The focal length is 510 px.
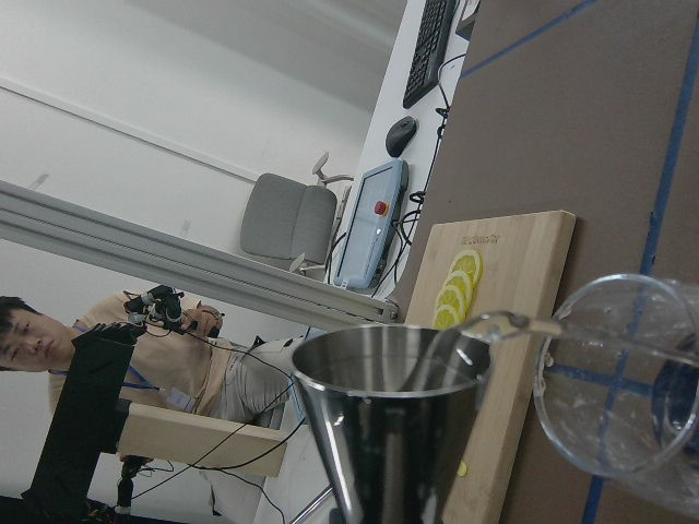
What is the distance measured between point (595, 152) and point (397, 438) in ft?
1.275

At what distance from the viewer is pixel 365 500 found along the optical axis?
0.644ft

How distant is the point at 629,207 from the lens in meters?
0.414

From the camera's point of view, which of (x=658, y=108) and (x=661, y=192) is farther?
(x=658, y=108)

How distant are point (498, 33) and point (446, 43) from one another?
0.470 m

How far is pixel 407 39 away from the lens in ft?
4.621

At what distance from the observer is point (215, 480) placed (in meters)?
1.563

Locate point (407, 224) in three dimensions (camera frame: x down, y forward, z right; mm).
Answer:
(-82, 1029, 117)

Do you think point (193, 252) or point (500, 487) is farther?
point (193, 252)

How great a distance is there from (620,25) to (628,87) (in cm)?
8.0

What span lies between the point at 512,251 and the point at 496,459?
198 mm

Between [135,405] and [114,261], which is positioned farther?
[135,405]

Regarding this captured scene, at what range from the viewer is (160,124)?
2446 millimetres

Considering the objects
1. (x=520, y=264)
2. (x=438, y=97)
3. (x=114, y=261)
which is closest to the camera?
(x=520, y=264)

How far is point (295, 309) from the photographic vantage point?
0.674 meters

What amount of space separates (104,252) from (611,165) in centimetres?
54.3

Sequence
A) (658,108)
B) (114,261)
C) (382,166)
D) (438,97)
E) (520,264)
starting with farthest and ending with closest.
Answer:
(382,166) → (438,97) → (114,261) → (520,264) → (658,108)

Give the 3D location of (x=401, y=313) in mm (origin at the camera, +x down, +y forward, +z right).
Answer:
(68, 708, 72)

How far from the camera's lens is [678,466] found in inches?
5.55

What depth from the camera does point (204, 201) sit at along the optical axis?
251.3 centimetres

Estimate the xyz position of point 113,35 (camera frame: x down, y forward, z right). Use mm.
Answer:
(-1081, 2384, -1116)

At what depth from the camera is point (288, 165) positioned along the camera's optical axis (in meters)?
2.677

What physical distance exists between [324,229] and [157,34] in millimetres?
1245
